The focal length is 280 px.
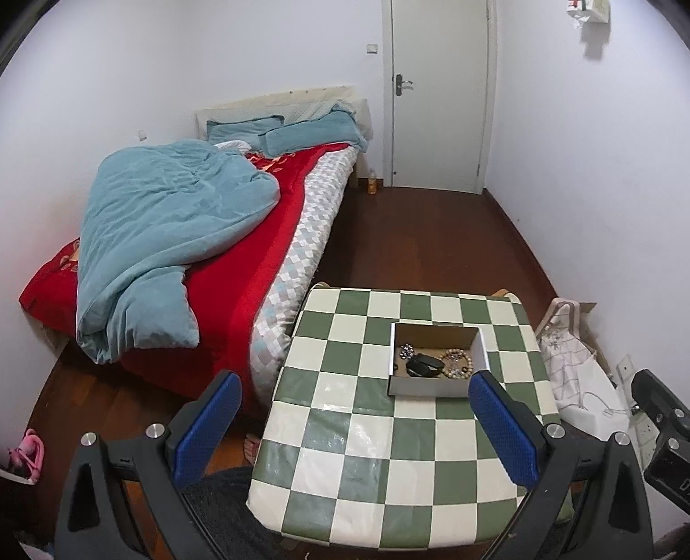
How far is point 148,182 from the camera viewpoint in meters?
0.819

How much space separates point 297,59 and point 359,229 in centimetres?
159.9

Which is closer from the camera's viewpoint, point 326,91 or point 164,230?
point 164,230

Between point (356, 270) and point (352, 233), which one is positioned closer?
point (356, 270)

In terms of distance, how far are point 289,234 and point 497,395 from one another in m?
0.847

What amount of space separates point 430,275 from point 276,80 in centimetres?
205.4

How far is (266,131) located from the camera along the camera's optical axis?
1994 mm

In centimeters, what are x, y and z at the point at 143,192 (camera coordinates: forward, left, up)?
(76.8, 72.8, 32.4)

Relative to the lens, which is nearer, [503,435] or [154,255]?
[503,435]

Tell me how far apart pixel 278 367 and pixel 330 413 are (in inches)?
7.16

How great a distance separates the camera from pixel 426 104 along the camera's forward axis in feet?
6.224

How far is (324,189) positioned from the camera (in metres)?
1.223

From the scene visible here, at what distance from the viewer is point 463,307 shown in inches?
25.31

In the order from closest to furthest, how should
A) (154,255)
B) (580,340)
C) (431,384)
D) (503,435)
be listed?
(503,435) < (431,384) < (154,255) < (580,340)

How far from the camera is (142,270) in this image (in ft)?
1.785

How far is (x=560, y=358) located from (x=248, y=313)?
1006 mm

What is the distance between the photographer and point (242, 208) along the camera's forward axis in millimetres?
854

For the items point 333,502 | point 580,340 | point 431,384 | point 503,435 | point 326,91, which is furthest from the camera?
point 326,91

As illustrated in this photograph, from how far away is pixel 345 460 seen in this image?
15.20 inches

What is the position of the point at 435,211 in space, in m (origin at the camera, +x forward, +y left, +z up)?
(2.054, -0.712, 0.545)

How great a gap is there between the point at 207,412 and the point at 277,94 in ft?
8.334

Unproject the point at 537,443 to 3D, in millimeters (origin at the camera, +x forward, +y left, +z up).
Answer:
(57, -58, -49)

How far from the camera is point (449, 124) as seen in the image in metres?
1.975
